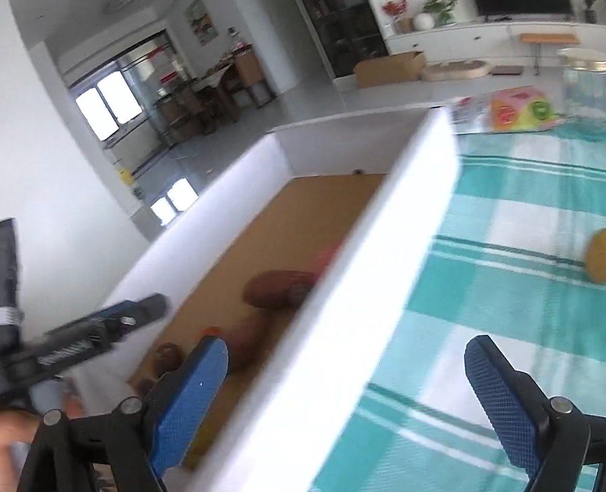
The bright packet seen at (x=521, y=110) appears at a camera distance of 14.7 inches.
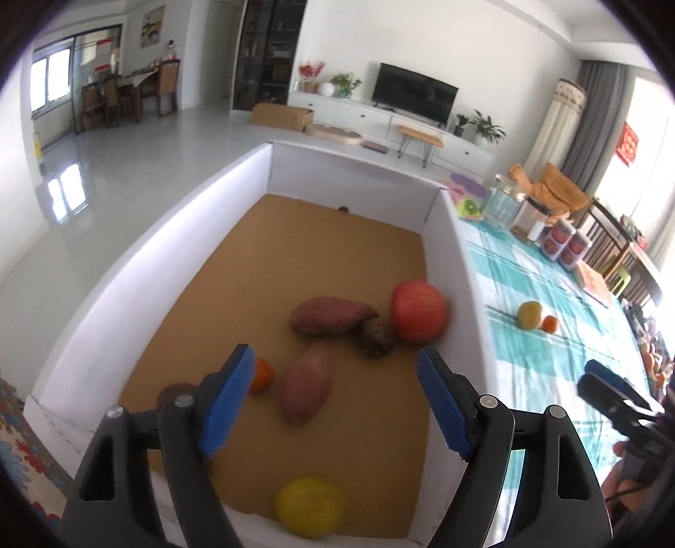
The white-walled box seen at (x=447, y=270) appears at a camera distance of 11.3 inches.
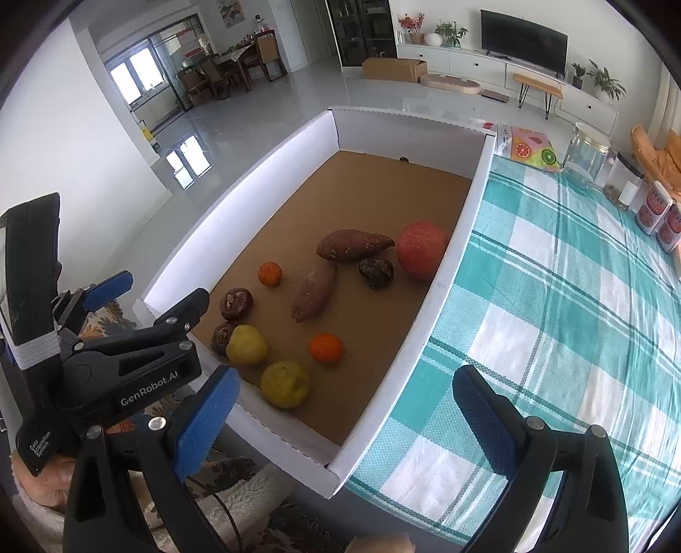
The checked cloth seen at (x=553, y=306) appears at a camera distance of 10.4 inches.
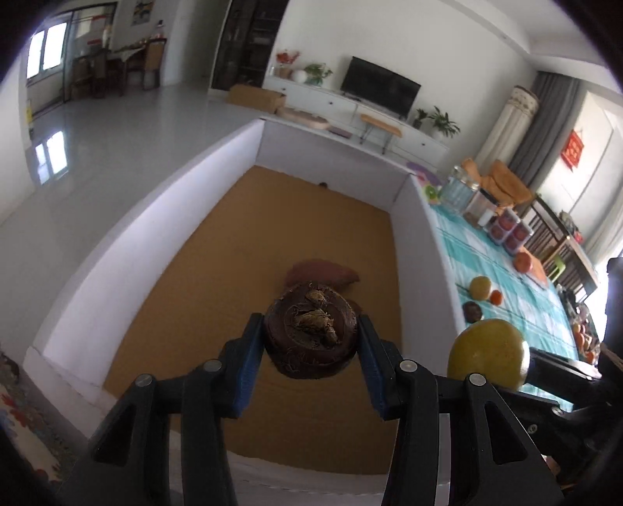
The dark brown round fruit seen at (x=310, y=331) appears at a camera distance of 3.9 inches.
